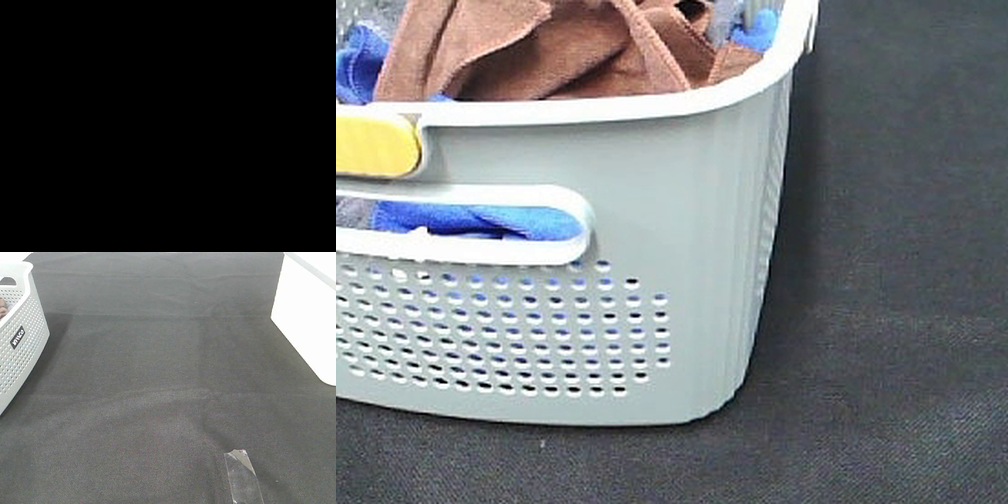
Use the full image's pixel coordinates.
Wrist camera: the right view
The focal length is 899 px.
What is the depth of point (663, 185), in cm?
30.2
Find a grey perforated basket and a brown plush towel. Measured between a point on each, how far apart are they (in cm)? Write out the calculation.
Grey perforated basket: pixel (530, 318), depth ≈ 36.2 cm
Brown plush towel: pixel (550, 22), depth ≈ 45.4 cm
Gap in the image plane ≈ 15.2 cm
Depth gap = 45.4 - 36.2 = 9.2 cm
Distance = √(gap in the image plane² + depth gap²) = √(15.2² + 9.2²) = 17.8 cm
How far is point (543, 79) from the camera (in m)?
0.466
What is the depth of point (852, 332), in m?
0.462
